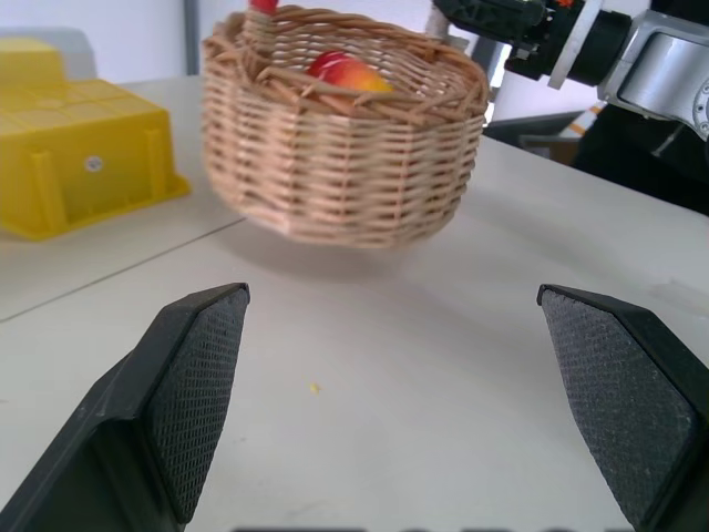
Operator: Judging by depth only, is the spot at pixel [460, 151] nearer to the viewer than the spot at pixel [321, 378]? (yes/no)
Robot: no
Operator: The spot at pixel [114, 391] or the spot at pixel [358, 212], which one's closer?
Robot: the spot at pixel [114, 391]
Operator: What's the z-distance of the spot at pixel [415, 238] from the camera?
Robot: 29.9cm
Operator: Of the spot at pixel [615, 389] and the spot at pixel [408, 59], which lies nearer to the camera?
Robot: the spot at pixel [615, 389]
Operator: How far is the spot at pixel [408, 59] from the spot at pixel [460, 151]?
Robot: 13.9cm
